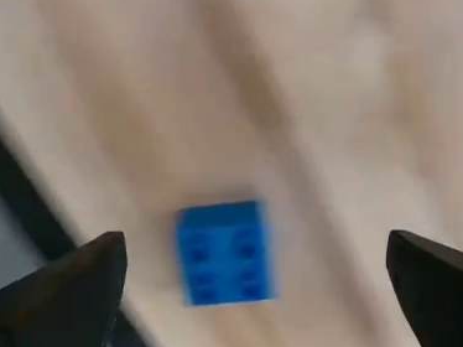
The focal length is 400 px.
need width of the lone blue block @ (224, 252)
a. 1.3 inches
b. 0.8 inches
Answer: a
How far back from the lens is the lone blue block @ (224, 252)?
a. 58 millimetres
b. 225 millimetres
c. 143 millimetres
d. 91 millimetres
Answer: c
